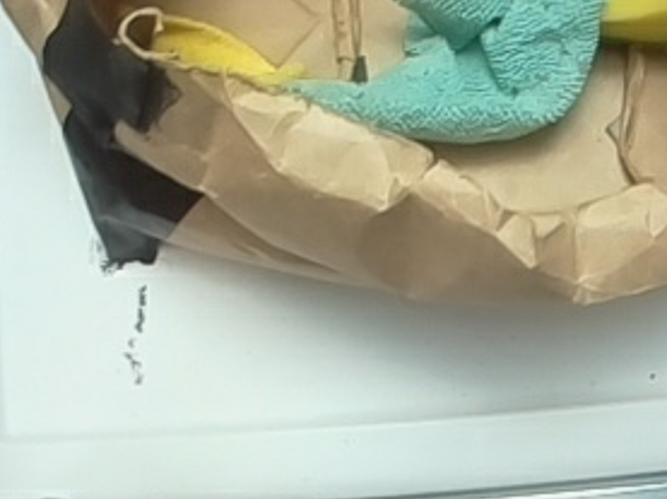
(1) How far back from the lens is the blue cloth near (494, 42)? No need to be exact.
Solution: 28 centimetres.
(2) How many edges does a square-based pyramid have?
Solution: Eight edges
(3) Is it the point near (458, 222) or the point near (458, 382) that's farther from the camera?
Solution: The more distant is the point near (458, 382).
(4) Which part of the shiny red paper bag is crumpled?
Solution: The paper bag is plain brown, not shiny red, and its rim is crumpled.
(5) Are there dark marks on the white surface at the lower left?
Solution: Yes, there are some small black smudges on it there.
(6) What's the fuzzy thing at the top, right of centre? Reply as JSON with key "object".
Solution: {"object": "teal terry cloth"}
